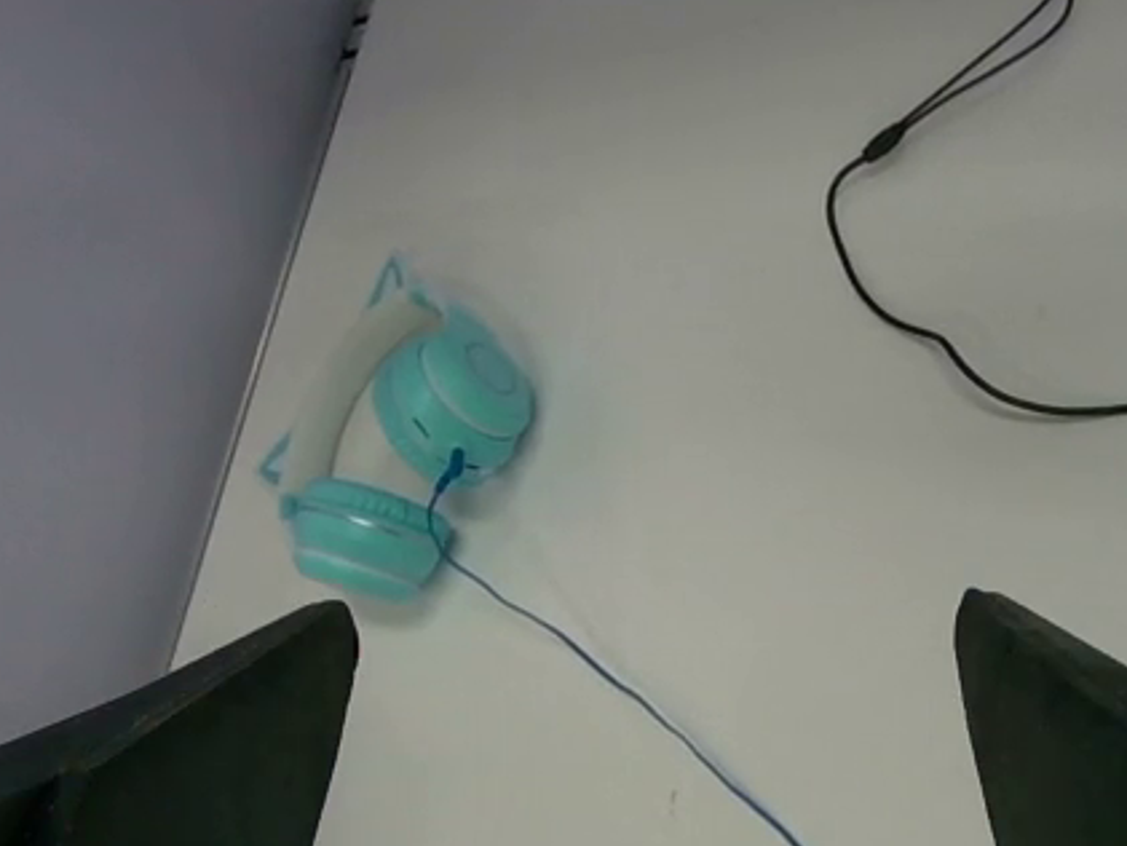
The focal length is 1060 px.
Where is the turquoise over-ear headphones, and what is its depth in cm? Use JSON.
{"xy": [445, 381], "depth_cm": 52.9}
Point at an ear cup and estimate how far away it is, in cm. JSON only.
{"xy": [360, 536], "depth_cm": 53.9}
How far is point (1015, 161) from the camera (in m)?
0.455
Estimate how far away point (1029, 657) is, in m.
0.119
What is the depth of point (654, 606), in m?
0.504
